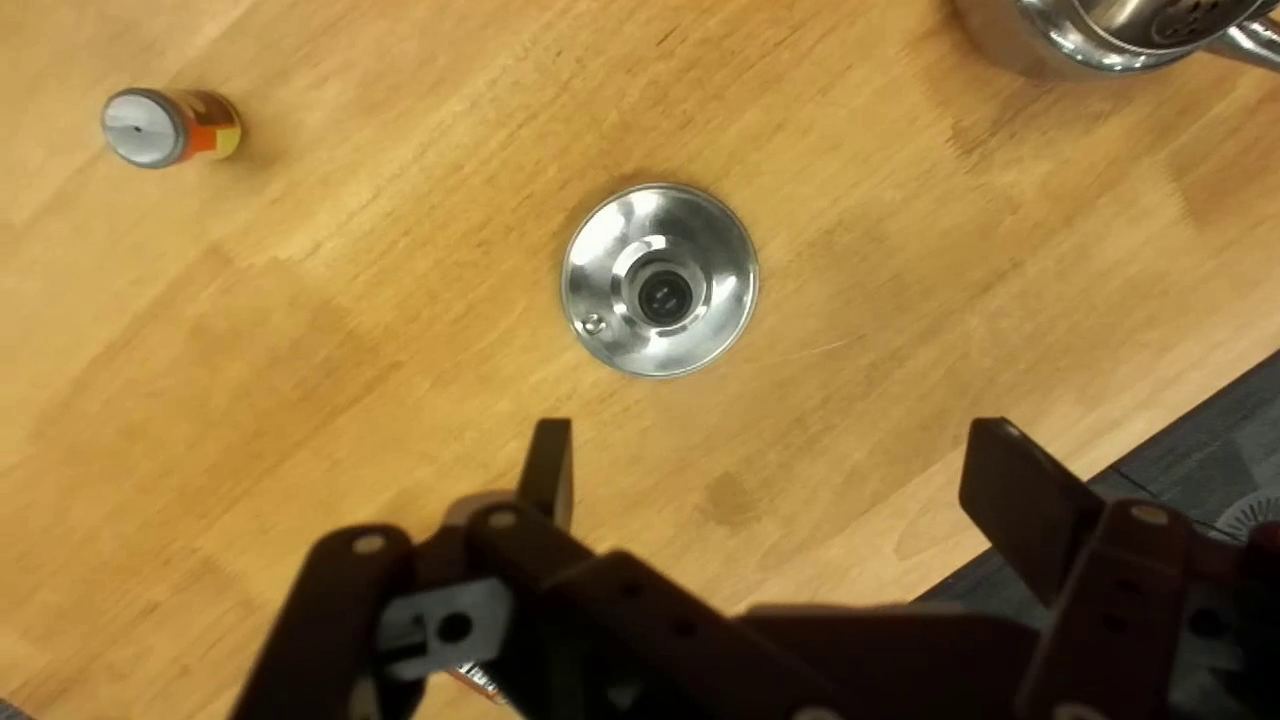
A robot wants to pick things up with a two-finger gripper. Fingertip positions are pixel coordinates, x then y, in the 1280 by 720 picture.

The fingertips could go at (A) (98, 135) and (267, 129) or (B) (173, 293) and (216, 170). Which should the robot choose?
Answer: A

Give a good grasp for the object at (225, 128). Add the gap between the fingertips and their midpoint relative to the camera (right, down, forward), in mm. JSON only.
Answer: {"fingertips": [[163, 59], [200, 189]], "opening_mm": 49, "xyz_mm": [-182, -94, 291]}

